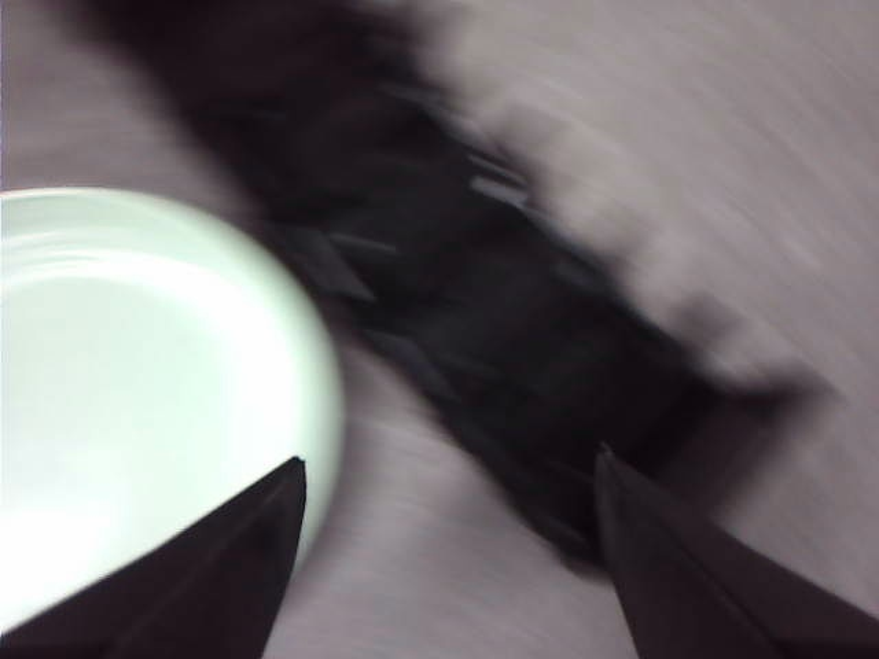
the rack at pixel x=508, y=345 L/R: right
the green plate at pixel x=139, y=386 L/R: left
axial distance tip to the green plate at pixel x=139, y=386 (mm): 139
